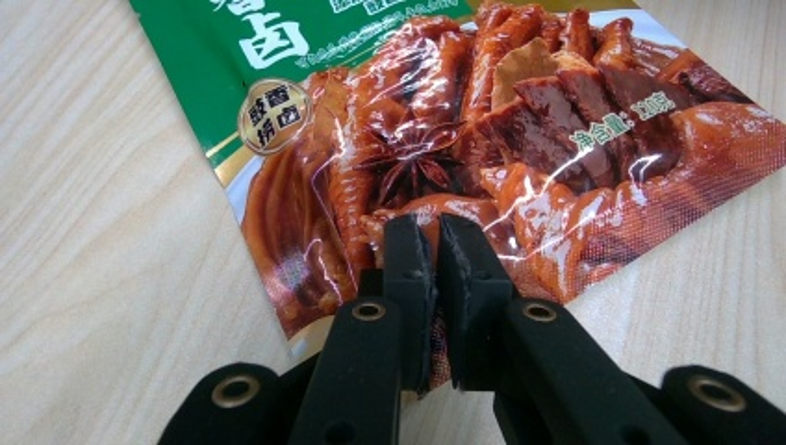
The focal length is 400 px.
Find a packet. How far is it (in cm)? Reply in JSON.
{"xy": [532, 117], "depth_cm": 12.0}
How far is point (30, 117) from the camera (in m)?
0.14
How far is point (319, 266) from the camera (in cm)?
10.8
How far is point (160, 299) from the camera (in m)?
0.11
